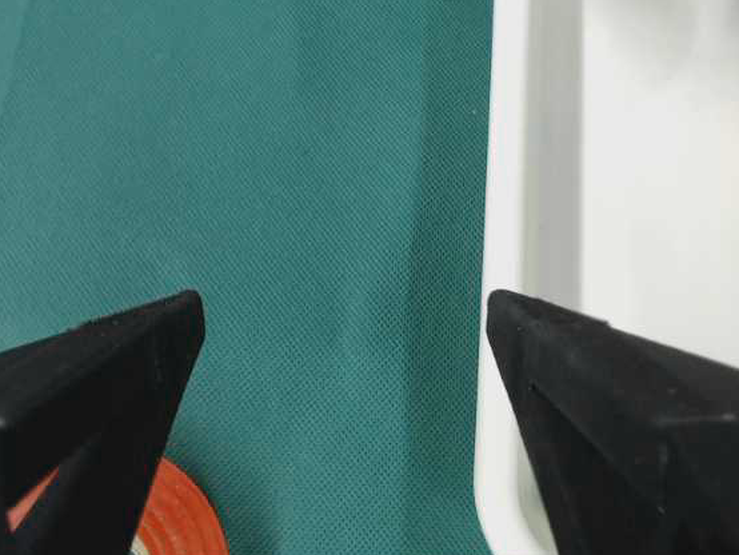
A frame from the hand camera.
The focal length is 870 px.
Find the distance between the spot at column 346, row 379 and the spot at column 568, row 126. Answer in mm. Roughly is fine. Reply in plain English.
The vector from the spot at column 346, row 379 to the spot at column 568, row 126 has a length of 110 mm.
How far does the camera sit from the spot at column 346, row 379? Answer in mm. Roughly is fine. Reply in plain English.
Judging by eye, the spot at column 346, row 379 is 250 mm from the camera.
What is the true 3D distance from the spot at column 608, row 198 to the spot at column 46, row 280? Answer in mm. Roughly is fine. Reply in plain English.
A straight line from the spot at column 608, row 198 to the spot at column 46, row 280 would be 173 mm long.
